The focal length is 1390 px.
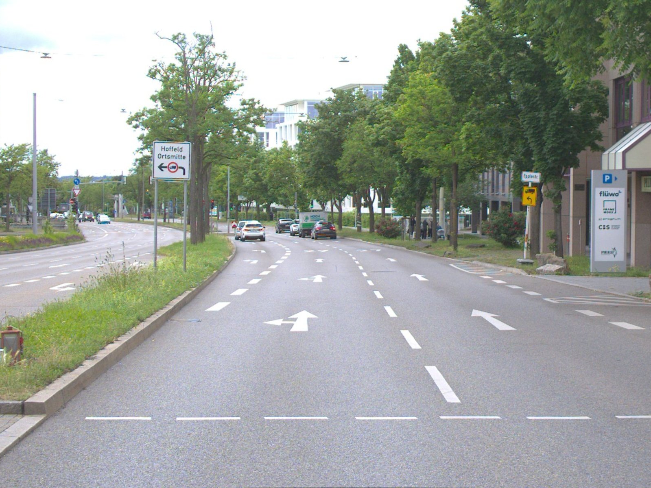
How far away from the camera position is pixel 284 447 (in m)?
9.51

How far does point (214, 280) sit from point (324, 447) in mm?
27373

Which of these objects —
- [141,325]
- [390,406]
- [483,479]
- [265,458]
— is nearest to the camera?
[483,479]

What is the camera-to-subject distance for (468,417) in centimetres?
1109

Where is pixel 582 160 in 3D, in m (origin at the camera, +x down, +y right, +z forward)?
(-2.78, 8.59, 46.42)

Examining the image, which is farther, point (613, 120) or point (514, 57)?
point (613, 120)

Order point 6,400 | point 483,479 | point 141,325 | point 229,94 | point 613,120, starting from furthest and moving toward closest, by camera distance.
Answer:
point 229,94
point 613,120
point 141,325
point 6,400
point 483,479

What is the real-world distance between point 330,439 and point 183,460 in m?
1.48

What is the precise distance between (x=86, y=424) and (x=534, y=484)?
3858 millimetres

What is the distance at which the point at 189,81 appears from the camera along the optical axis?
6962 centimetres

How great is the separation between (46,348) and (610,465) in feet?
24.7

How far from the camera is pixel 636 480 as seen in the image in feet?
27.5

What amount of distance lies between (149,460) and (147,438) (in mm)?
789

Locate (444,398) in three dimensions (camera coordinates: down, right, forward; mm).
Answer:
(1364, 1055, 12396)

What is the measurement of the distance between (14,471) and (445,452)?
9.28 ft

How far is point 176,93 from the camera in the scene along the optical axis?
7135cm

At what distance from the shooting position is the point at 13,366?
11.6 m

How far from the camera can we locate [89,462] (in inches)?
347

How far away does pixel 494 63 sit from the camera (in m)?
51.4

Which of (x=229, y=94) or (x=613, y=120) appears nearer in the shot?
(x=613, y=120)

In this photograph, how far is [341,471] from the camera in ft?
28.4

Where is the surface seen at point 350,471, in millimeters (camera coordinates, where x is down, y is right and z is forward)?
(1384, 153, 8535)

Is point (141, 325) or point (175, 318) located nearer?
point (141, 325)
